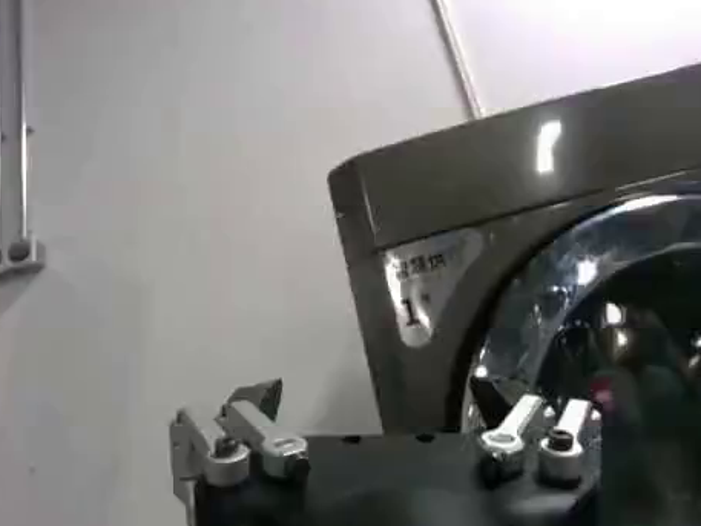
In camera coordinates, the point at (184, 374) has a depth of 144 centimeters.
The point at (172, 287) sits 153 centimeters from the camera.
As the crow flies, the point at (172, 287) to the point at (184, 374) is 27 centimeters.
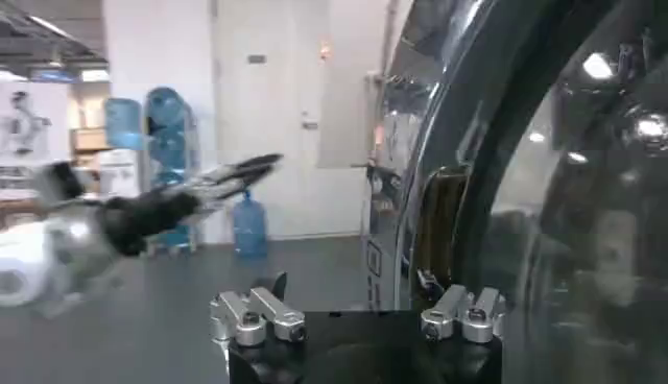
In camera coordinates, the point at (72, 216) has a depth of 31 centimeters.
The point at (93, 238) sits 31 centimeters from the camera.
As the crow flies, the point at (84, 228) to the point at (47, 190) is 5 centimeters.
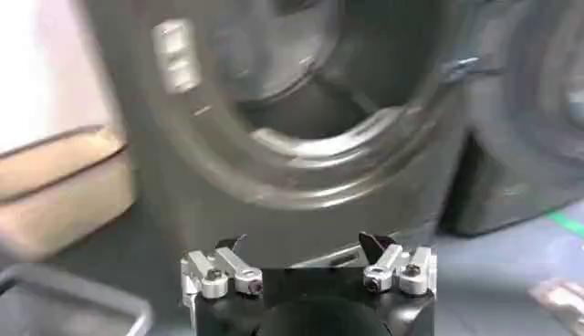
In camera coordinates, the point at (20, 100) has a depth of 94 centimeters.
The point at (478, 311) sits 60 centimeters from the camera.
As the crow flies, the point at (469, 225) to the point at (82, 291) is 82 centimeters.
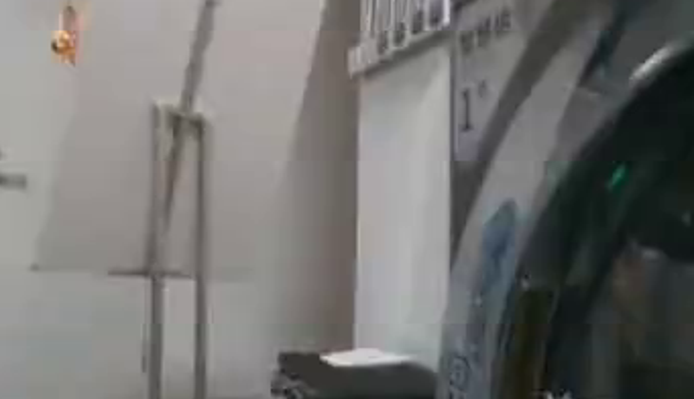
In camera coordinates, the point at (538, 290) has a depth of 39 centimeters.
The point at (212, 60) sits 158 centimeters from the camera.
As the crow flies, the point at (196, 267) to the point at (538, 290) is 131 centimeters.
